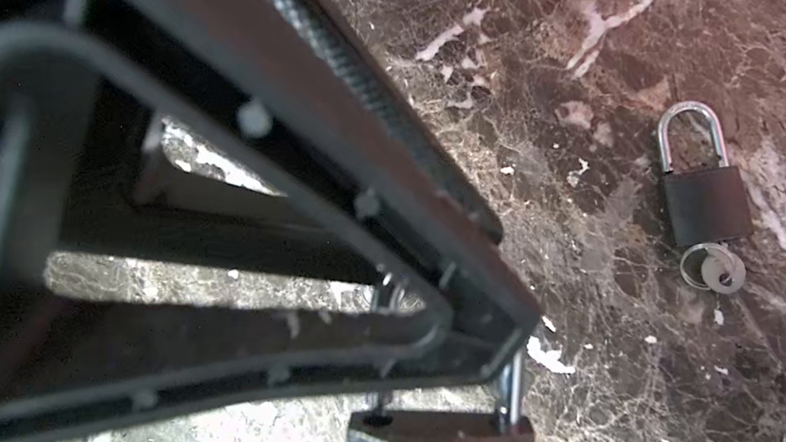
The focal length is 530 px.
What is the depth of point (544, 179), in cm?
24.1
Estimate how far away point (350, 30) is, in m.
0.08
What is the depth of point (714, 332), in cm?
22.1
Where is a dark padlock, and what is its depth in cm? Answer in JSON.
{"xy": [705, 195], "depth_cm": 22.0}
